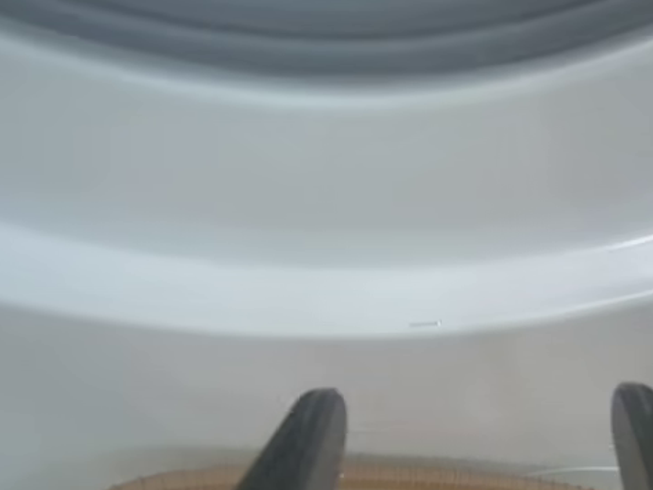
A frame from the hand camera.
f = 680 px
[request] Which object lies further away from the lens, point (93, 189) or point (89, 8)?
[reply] point (93, 189)
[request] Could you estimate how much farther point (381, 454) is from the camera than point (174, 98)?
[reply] about 11.6 cm
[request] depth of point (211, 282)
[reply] about 22.5 cm
